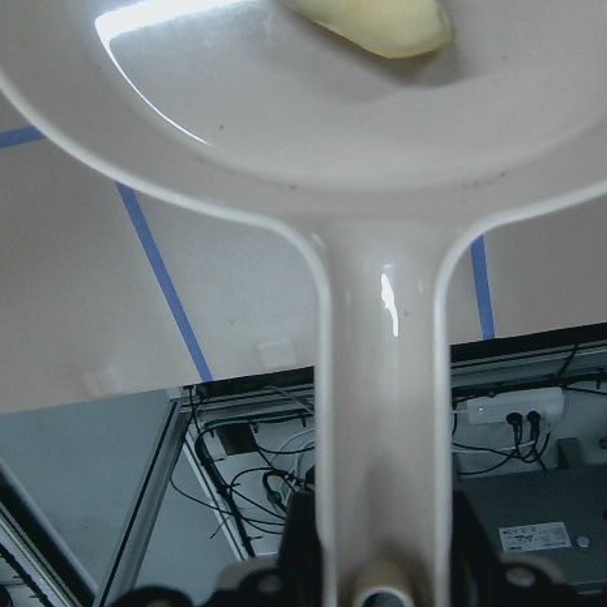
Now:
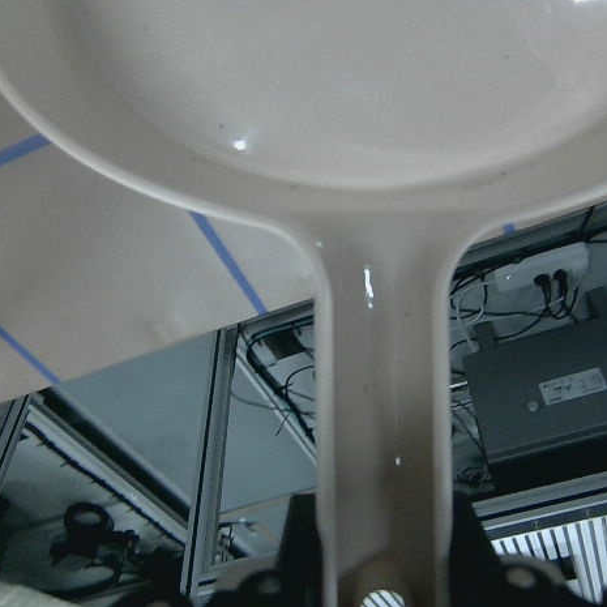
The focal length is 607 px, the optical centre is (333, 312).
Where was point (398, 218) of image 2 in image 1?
moved
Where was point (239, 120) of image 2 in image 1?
moved
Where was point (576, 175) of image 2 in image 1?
moved
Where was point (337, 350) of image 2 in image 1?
moved
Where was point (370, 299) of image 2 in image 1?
moved
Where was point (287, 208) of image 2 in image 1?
moved
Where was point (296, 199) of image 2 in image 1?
moved
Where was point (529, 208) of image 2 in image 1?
moved
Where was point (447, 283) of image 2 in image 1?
moved
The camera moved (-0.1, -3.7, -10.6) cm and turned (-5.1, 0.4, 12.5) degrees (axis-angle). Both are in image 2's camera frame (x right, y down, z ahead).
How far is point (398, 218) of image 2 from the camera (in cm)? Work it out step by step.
Match in image 1: it moved, so can't triangulate
Depth ≈ 14.8 cm
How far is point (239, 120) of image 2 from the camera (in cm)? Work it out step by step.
Match in image 1: it moved, so can't triangulate
Depth ≈ 18.7 cm
